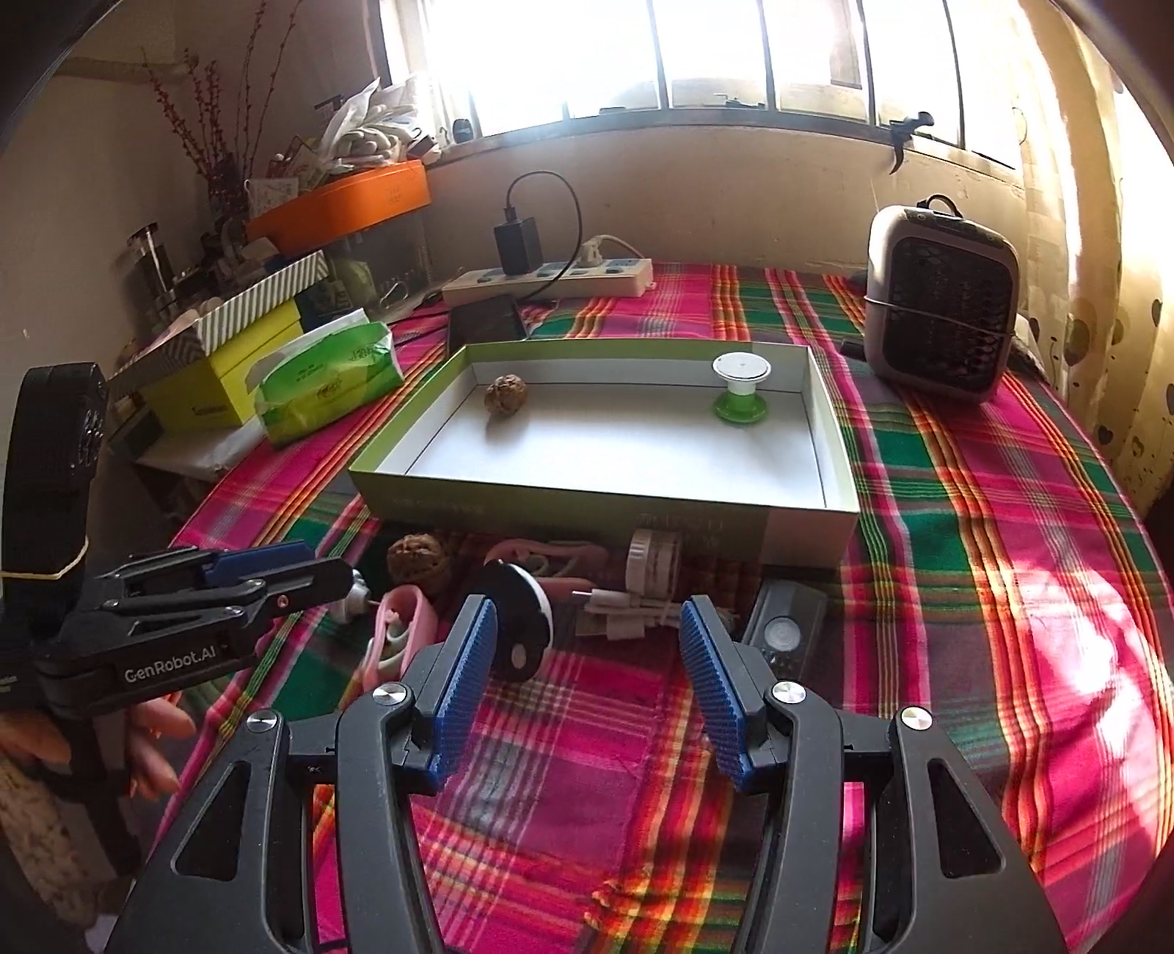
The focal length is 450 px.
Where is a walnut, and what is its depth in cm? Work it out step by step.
Location: (507, 395)
Endpoints: (489, 412), (521, 379)
Span in pixels = √((521 − 489)² + (412 − 379)²) = 46 px
Actual span ≈ 2.9 cm
Distance from the camera = focal length × actual span ÷ span in pixels = 450 × 2.9 ÷ 46 = 28.4 cm
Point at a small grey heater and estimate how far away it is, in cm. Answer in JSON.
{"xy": [943, 323], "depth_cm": 21.2}
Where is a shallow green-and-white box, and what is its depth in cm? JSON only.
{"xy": [602, 507], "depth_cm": 17.8}
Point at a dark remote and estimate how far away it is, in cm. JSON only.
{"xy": [786, 632], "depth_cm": 13.5}
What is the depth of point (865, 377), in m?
0.276
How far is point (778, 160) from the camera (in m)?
0.411
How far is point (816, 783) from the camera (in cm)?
5.1
